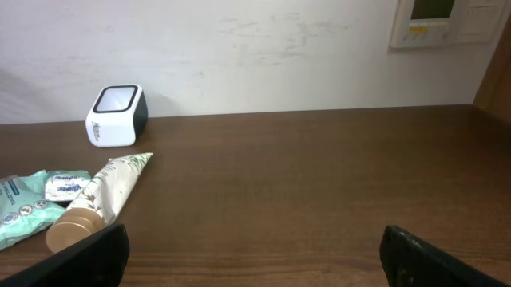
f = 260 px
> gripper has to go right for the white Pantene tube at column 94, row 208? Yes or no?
No.
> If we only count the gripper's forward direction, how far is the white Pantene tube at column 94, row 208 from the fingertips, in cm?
17 centimeters.
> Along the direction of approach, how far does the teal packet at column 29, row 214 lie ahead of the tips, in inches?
6 inches.
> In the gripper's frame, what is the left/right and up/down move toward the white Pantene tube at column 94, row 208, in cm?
Left: 19 centimeters and down: 13 centimeters.
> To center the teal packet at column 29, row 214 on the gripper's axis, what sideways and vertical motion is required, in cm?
Left: 26 centimeters and down: 13 centimeters.
